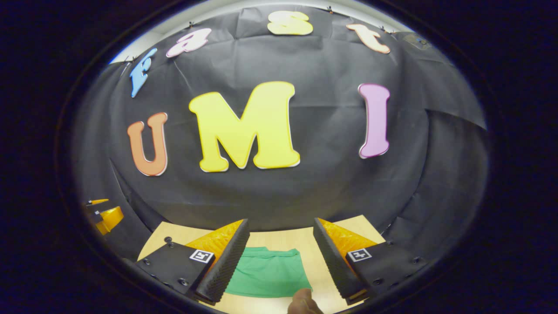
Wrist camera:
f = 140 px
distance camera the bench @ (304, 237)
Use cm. about 51.1cm
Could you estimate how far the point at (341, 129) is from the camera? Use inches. about 16.5in
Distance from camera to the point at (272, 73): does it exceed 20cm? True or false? true
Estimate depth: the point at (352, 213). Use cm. about 56.3cm
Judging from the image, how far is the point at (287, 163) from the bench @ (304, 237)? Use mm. about 377mm
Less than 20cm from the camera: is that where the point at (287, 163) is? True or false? false
